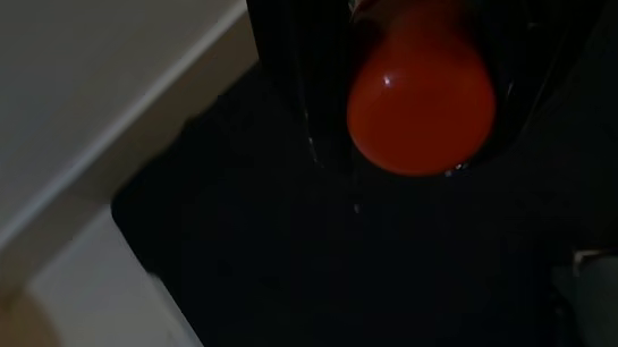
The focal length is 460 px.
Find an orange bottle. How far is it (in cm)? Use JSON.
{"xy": [422, 103], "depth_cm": 7.0}
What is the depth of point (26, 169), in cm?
36.3
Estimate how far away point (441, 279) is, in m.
0.334
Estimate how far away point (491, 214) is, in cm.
33.2
